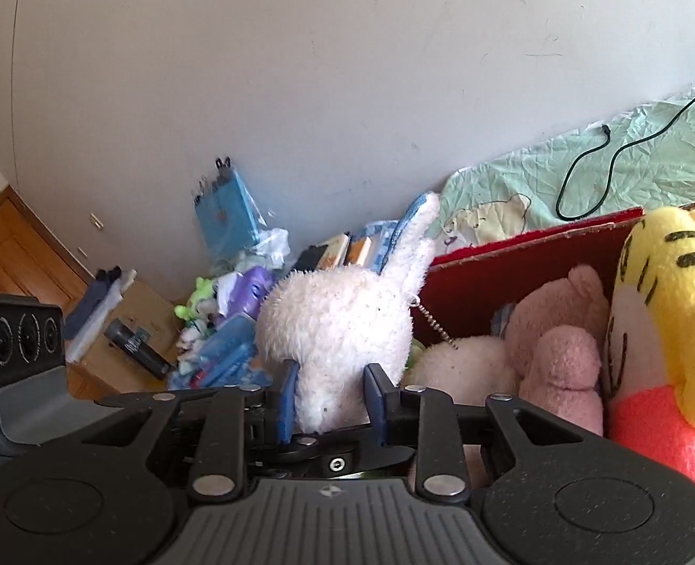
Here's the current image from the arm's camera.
Q: How far is pixel <186, 140> from where the picture was taken in inches? Reply in plain English.
A: Looks like 34.8 inches.
Q: the depth at pixel <506, 266> in inches? Reply in plain English.
A: It's 9.6 inches away.
Q: the depth at pixel <506, 158> in inches? Reply in plain English.
A: 22.8 inches.
Q: Give me the depth of pixel <154, 33>. Measure in inches. Reply in plain English.
A: It's about 26.1 inches away.
